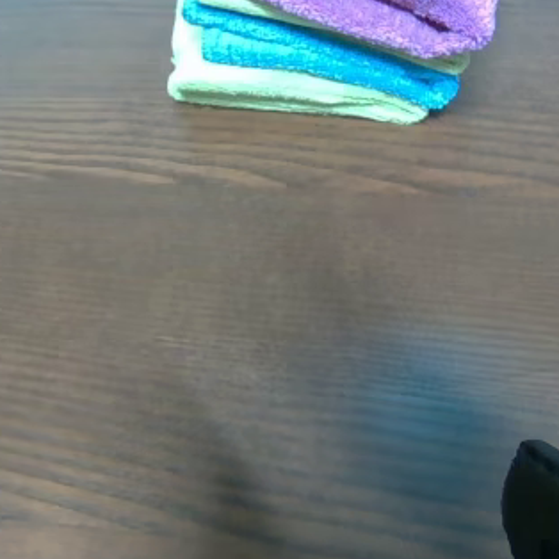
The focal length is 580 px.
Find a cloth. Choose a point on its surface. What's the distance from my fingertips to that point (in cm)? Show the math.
Where the fingertips would meet: at (228, 467), depth ≈ 9.5 cm
Cloth: at (251, 41), depth ≈ 31.9 cm
Ahead = object depth - fingertip depth = 31.9 - 9.5 = 22.4 cm
Right of the fingertips ≈ 1.1 cm
Down from the fingertips ≈ -15.6 cm
Total distance = sqrt(ahead^2 + right^2 + down^2) = sqrt(22.4^2 + 1.1^2 + (-15.6)^2) = 27.3 cm
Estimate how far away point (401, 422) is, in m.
0.223
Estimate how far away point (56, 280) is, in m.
0.286
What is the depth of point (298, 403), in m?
0.232
